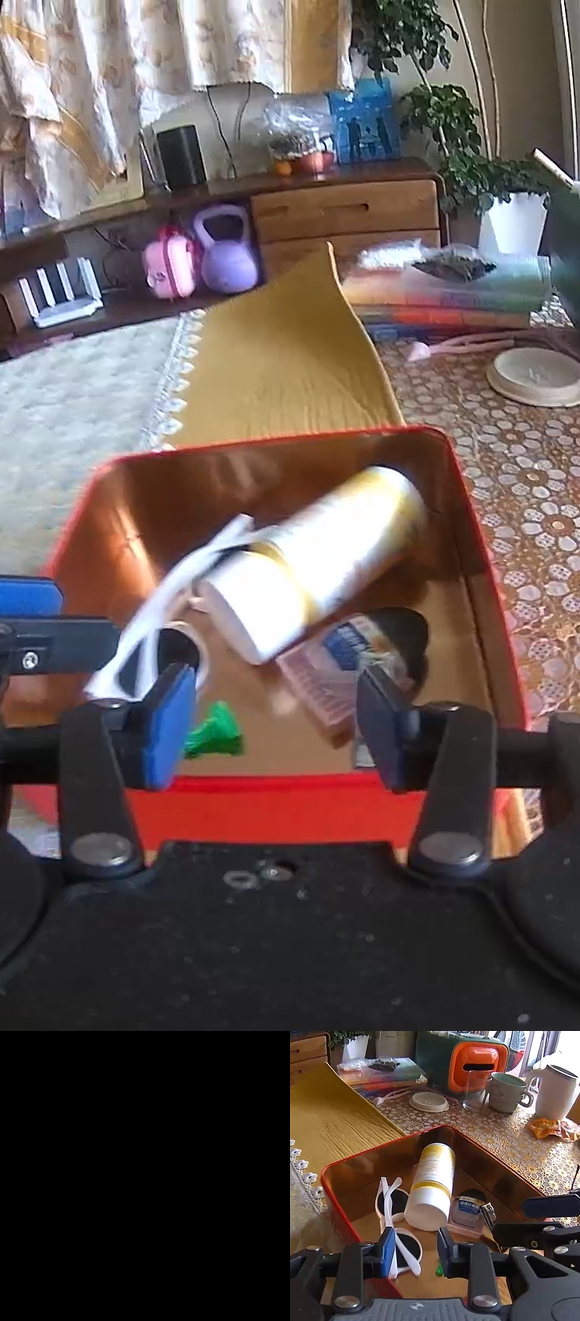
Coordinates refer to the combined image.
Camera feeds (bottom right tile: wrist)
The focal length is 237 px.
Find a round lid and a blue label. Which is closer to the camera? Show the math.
Round lid: at (428, 1101), depth ≈ 48.8 cm
Blue label: at (467, 1208), depth ≈ 25.1 cm
Comparison: 25.1 < 48.8
Closer: blue label
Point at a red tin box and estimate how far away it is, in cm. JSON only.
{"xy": [368, 1158], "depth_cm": 26.4}
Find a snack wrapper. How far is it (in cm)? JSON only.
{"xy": [548, 1126], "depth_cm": 43.8}
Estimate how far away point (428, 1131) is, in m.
0.30
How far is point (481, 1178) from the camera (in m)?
0.30
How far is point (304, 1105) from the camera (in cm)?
45.1
